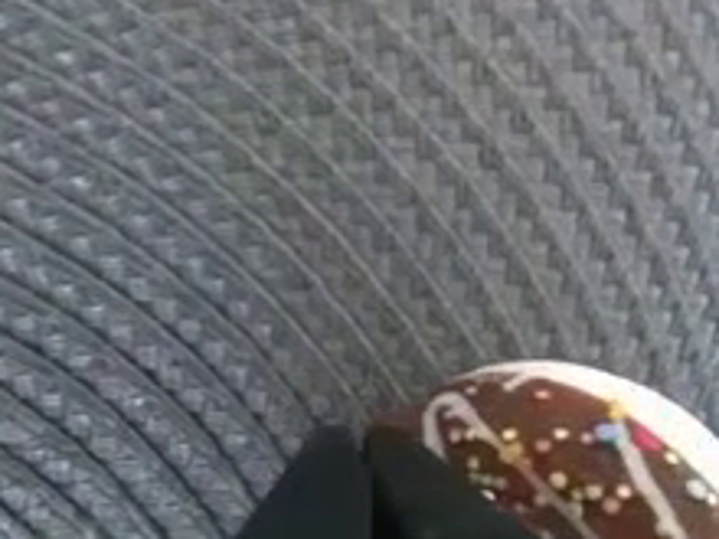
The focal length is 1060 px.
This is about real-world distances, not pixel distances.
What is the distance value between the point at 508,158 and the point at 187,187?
34 mm

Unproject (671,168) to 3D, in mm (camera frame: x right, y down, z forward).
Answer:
(34, -11, 122)

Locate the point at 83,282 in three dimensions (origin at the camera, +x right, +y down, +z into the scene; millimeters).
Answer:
(-28, 1, 105)

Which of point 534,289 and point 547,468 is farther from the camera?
point 534,289

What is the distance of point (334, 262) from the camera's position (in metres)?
0.113

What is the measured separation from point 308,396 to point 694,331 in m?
0.046

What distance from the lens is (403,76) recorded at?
0.367 ft

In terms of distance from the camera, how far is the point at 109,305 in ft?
0.347

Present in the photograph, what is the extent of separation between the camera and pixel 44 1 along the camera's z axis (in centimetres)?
10.0

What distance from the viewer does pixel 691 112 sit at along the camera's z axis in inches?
4.78

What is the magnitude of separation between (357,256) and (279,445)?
22 millimetres

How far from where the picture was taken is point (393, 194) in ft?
0.373

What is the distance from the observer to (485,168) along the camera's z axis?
11.6 cm

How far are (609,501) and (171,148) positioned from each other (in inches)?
2.10

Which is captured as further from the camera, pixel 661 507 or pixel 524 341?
pixel 524 341

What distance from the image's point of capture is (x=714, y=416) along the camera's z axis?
0.418 ft

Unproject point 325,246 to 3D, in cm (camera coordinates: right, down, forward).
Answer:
(-0.4, -0.2, 11.2)

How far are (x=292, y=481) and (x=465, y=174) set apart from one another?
1.63 inches

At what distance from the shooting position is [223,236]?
109mm
